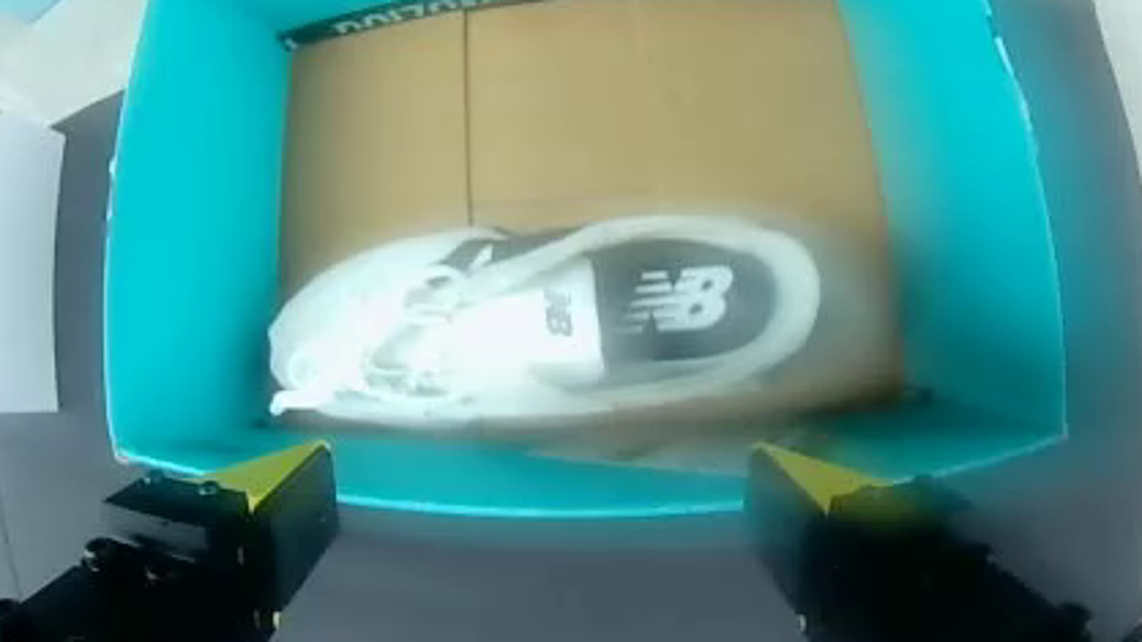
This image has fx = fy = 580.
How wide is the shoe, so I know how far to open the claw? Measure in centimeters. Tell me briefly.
roughly 7.7 cm

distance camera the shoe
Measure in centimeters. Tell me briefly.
Roughly 24.4 cm from the viewpoint.

